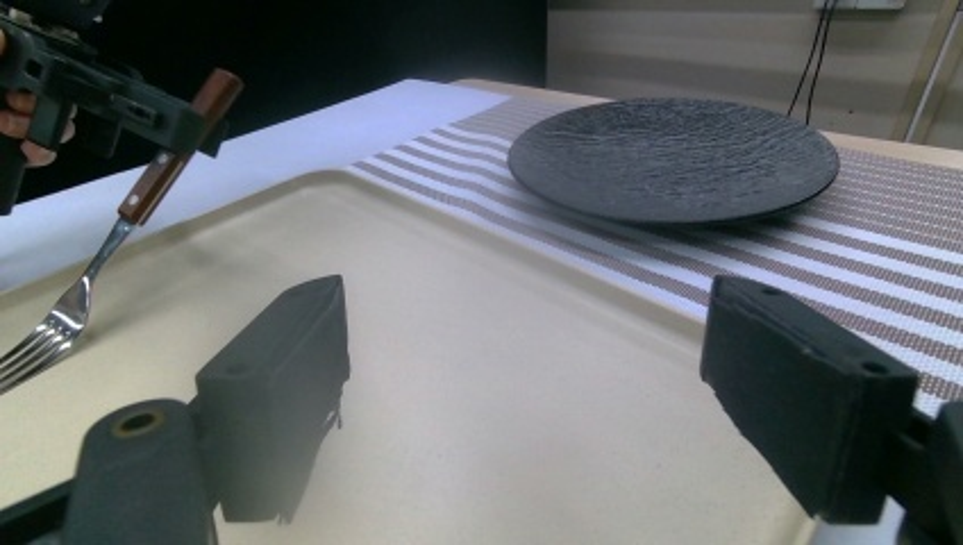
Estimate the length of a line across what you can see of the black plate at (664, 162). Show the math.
Real size ≈ 19.9 cm
Opposite edges: (509, 161), (836, 161)
Size in the image = 836 − 509 = 327 px
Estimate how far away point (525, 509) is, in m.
0.158
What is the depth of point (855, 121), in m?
1.219
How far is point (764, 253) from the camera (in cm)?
26.2
